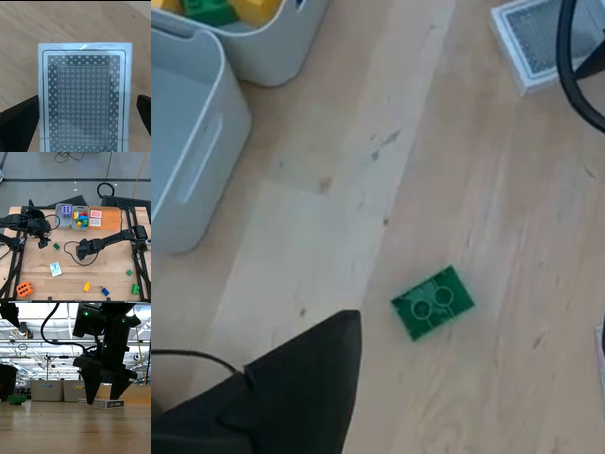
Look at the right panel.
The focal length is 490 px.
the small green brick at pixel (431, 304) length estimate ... 47mm
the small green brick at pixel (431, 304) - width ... 30mm
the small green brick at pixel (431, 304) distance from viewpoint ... 324mm
